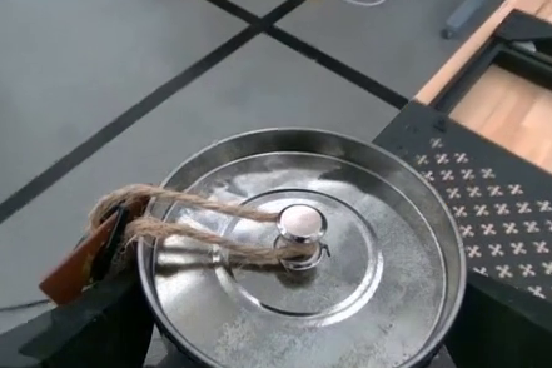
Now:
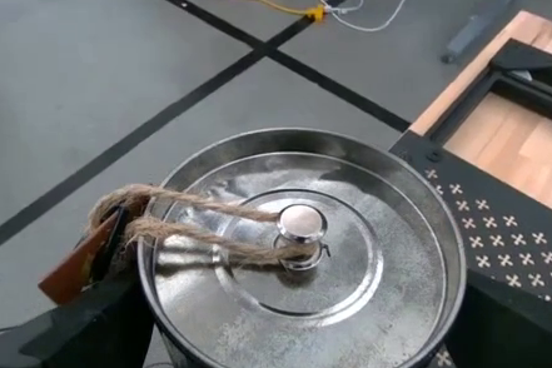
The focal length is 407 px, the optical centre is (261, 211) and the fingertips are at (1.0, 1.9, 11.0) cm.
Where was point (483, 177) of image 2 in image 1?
[488, 146]
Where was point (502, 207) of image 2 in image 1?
[507, 175]
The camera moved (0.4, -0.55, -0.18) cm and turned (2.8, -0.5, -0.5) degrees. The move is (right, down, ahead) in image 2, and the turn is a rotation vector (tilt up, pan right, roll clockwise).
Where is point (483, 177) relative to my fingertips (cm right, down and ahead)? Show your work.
Match in image 1: (488, 146)
Lens distortion: small, but the parallax is too slight for a reliable depth
Depth by eye ≈ 23.4 cm
Right of the camera = (x - centre x) × depth / focal length = (483 - 261) × 23.4 / 407 = 12.8 cm
Down from the camera = (y - centre y) × depth / focal length = (177 - 211) × 23.4 / 407 = -2.0 cm
From the fingertips = (right, down, depth) - fingertips = (12.8, -2.0, 23.4) - (1.0, 1.9, 11.0) = (11.8, -3.9, 12.4) cm
Between the fingers? no
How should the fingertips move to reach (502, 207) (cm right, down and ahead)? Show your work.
Match in image 1: (507, 175)
Lens distortion: small
With the camera's turn undone = (507, 175) rotated by (-2.8, 0.5, 0.5) degrees = (511, 197)
Parallax in y = 197 - 207 = -10 px
Pixels from centre = 197 - 211 = -14 px
Depth = (focal length × move down - pixels from centre × move ahead) / parallax = (407 × (-0.55) - (-14) × (-0.18)) / (-10) = (-223.85 - 2.52) / (-10) = -226.37 / (-10) = 22.6 cm
Right of the camera ≈ 13.5 cm
Down from the camera ≈ -0.3 cm
From the fingertips = (right, down, depth) - fingertips = (13.5, -0.3, 22.6) - (1.0, 1.9, 11.0) = (12.5, -2.2, 11.6) cm
Between the fingers? no
